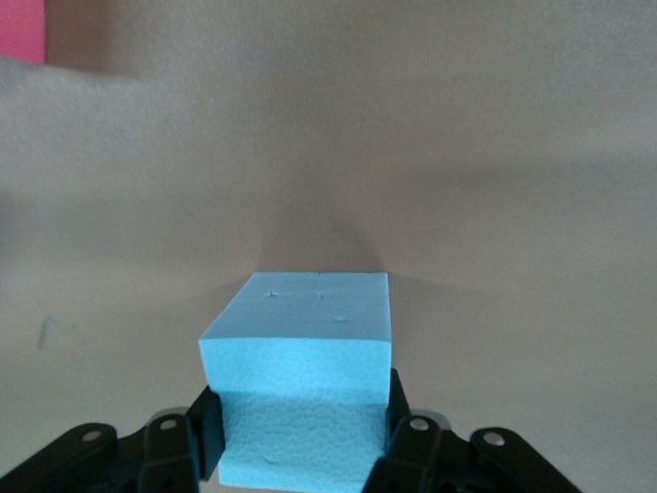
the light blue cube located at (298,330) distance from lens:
123 millimeters
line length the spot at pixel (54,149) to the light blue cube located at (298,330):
136 millimeters
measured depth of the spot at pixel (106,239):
179 millimeters
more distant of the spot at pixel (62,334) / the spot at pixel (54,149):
the spot at pixel (62,334)
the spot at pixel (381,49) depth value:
148 millimeters
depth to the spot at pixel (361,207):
166 millimeters
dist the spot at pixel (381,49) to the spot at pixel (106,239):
143 millimeters
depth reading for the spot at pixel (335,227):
170 millimeters
